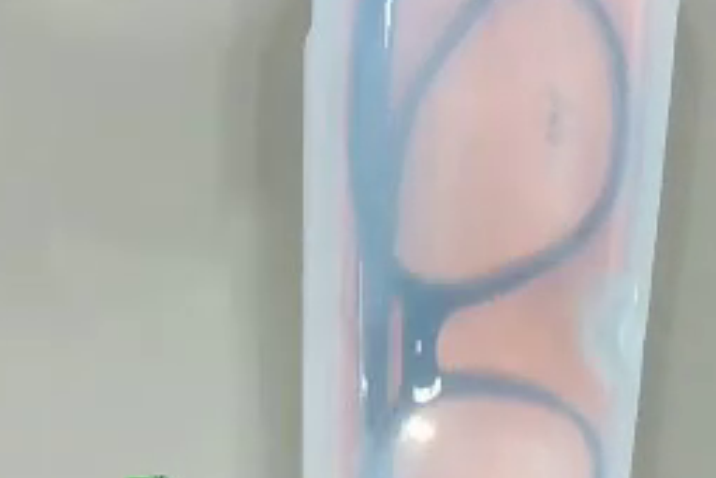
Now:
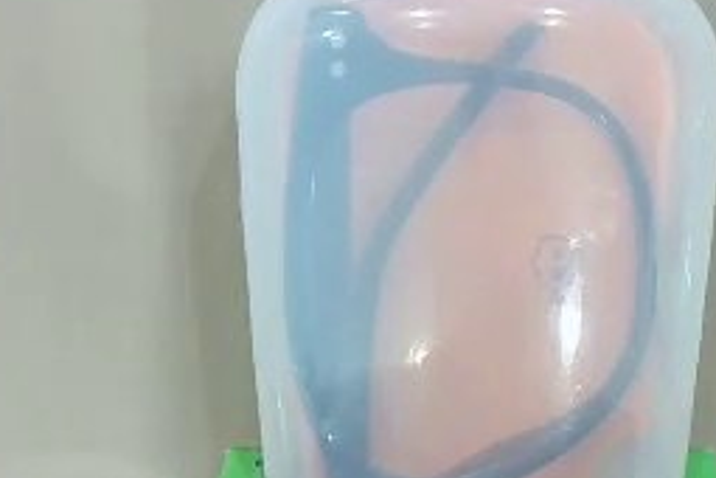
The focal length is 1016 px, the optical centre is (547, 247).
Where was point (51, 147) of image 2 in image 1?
[143, 18]
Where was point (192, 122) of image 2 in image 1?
[264, 3]
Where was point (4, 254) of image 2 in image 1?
[90, 106]
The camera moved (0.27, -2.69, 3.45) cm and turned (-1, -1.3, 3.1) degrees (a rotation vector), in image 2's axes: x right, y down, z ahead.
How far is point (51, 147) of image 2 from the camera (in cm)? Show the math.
Same point in image 1: (143, 18)
Lens distortion: too large to triangulate
Depth by eye ≈ 14.5 cm
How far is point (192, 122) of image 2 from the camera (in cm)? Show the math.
Same point in image 1: (264, 3)
Lens distortion: too large to triangulate
Depth by eye ≈ 14.6 cm
